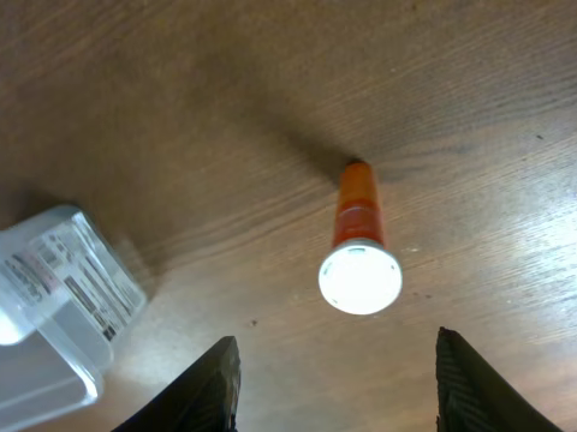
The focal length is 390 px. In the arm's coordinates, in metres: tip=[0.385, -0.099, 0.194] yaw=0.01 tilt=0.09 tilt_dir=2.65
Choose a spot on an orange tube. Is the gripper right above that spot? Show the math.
Orange tube: pixel (358, 211)
Where the gripper would land: (345, 157)
Offset right in the picture ~ 0.010 m
Offset up in the picture ~ -0.005 m
Picture right, in the arm's axes = (cos(yaw), sin(yaw)) = (cos(0.01), sin(0.01)) = (1.000, 0.010)
Picture up, in the arm's axes = (-sin(yaw), cos(yaw)) = (-0.010, 1.000)
Move = offset right * picture right + offset up * picture up = 0.010 * (1.000, 0.010) + (-0.005) * (-0.010, 1.000) = (0.010, -0.005) m
New position = tip + move = (0.385, -0.099) + (0.010, -0.005) = (0.395, -0.104) m
Distance to move = sqrt(0.010**2 + (-0.005)**2) = 0.011 m
Lined up (within 0.02 m)? 0.011 < 0.02, so yes
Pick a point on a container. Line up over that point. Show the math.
Container: pixel (43, 300)
Where the gripper would land: (345, 157)
Offset right in the picture ~ -0.195 m
Offset up in the picture ~ -0.082 m
Picture right, in the arm's axes = (cos(yaw), sin(yaw)) = (cos(0.01), sin(0.01)) = (1.000, 0.010)
Picture up, in the arm's axes = (-sin(yaw), cos(yaw)) = (-0.010, 1.000)
Move = offset right * picture right + offset up * picture up = -0.195 * (1.000, 0.010) + (-0.082) * (-0.010, 1.000) = (-0.194, -0.084) m
New position = tip + move = (0.385, -0.099) + (-0.194, -0.084) = (0.191, -0.183) m
Distance to move = sqrt((-0.194)**2 + (-0.084)**2) = 0.211 m
Lined up before moving (within 0.02 m)? 0.211 >= 0.02, so no
